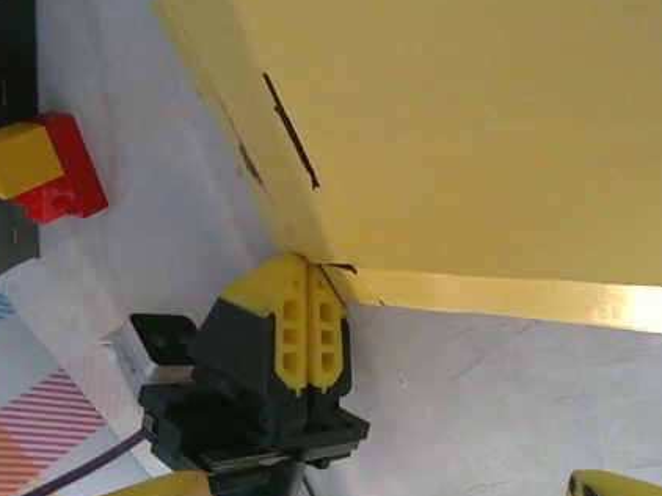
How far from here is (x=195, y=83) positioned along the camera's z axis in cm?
29.7

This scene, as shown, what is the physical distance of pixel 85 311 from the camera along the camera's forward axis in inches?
22.35

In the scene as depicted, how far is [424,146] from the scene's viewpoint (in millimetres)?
217

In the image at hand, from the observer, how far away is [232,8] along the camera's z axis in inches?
9.70

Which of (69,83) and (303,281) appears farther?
(69,83)

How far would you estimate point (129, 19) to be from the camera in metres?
0.310

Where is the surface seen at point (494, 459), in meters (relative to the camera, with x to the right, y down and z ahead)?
(0.080, 0.103, 0.293)

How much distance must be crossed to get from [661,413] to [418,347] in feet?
0.359

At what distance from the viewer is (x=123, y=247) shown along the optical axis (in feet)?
1.465

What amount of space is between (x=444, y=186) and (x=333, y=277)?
9.4 centimetres

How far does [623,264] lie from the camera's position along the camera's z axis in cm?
18.8

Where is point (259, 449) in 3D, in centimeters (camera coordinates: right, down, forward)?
(-3.1, 8.7, 26.6)

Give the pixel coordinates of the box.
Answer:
(589, 80)

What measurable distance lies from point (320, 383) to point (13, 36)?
0.263 metres

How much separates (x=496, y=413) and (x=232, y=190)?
6.76 inches

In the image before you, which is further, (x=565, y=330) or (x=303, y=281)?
(x=303, y=281)

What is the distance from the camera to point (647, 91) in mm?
159

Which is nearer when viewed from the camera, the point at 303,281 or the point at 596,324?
the point at 596,324
